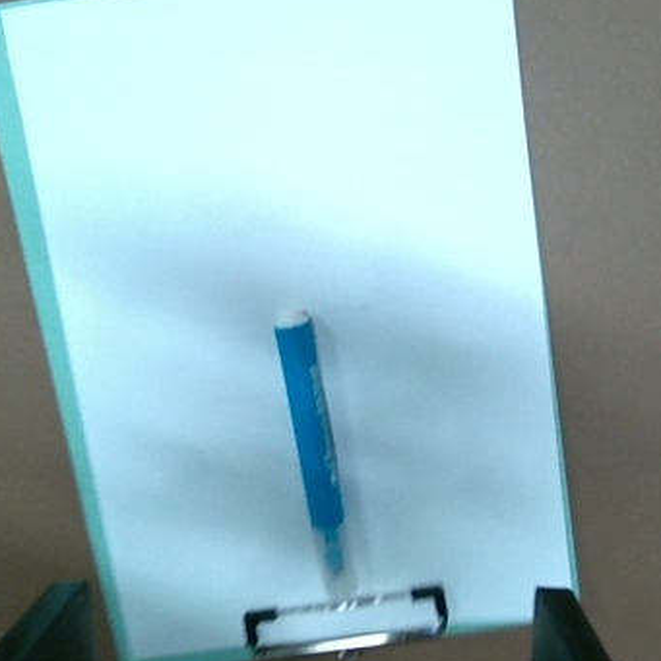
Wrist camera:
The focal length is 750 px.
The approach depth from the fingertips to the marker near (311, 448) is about 16.6 centimetres.
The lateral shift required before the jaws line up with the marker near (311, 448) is 1.3 centimetres to the left.
